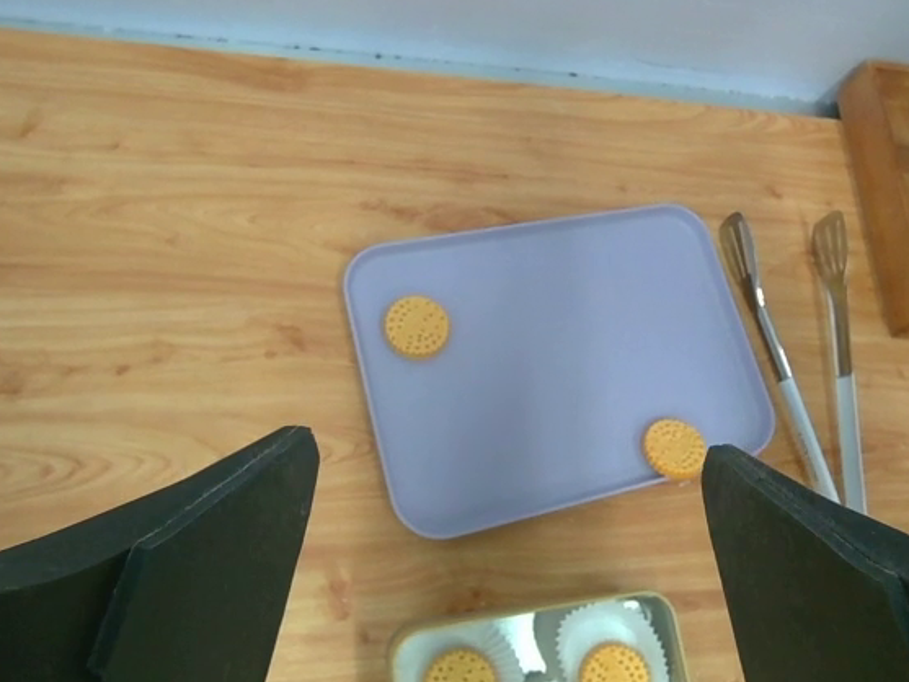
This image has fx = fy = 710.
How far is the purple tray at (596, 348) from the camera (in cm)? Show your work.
True size: about 22.2 cm
Edge pixels: (520, 224), (593, 498)
Size in pixels = sqrt((593 - 520)^2 + (498 - 224)^2) = 284 px
Distance = focal length * true size / size in pixels = 710 * 22.2 / 284 = 55.5 cm
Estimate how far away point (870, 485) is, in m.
0.57
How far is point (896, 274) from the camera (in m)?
0.62
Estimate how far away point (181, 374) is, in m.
0.48
